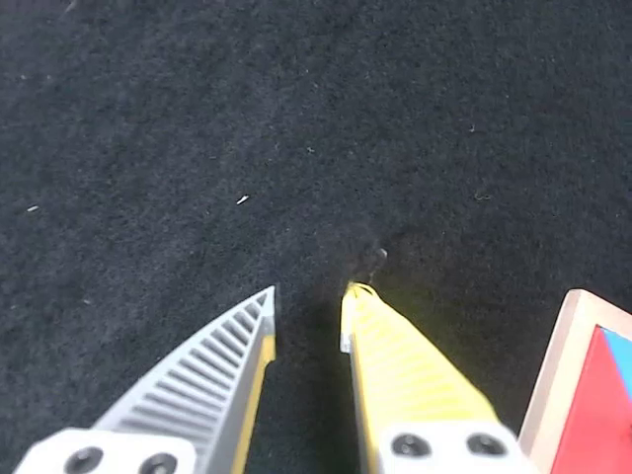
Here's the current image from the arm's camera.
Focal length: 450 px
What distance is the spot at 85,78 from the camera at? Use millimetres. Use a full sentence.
The spot at 85,78 is at a depth of 153 mm.
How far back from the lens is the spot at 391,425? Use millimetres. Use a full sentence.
The image puts the spot at 391,425 at a depth of 82 mm.
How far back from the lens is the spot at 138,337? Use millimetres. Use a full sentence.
From the lens, the spot at 138,337 is about 142 mm away.
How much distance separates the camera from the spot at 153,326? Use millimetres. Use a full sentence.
From the viewpoint of this photo, the spot at 153,326 is 143 mm away.
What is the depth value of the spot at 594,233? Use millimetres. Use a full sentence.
The depth of the spot at 594,233 is 179 mm.
